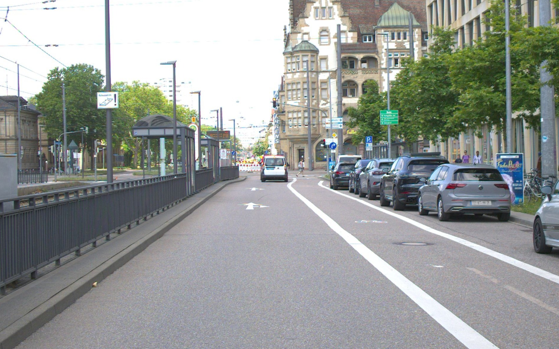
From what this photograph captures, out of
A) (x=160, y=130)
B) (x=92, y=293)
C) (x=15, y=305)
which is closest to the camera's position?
(x=15, y=305)

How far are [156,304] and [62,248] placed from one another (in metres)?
2.56

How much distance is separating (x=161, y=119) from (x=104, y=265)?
79.0 feet

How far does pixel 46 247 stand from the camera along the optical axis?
38.9 feet

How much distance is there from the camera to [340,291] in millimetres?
11880

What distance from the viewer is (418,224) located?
81.2ft

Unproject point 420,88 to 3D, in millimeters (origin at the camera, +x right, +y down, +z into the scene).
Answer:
(6944, -4192, 50069)

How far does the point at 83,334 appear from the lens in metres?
8.94

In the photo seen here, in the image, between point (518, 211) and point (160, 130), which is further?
point (160, 130)

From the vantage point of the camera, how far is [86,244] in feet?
47.5

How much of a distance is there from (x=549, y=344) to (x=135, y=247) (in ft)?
29.2

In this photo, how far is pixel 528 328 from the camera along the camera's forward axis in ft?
30.6

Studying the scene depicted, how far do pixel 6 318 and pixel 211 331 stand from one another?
184 centimetres

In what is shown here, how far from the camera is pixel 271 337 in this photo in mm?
8790

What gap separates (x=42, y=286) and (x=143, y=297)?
3.75ft

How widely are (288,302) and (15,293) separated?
2869mm

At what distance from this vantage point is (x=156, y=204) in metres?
23.3

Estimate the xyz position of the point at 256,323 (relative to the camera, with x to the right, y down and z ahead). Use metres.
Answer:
(-0.21, 1.40, 9.60)

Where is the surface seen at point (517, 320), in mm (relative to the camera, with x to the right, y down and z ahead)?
(2300, 1401, 9831)

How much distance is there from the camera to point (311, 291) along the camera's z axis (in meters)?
11.9

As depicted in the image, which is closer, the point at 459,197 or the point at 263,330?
the point at 263,330

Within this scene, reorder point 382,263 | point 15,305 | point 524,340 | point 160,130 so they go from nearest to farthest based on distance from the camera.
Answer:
point 524,340, point 15,305, point 382,263, point 160,130

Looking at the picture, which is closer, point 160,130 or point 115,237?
point 115,237
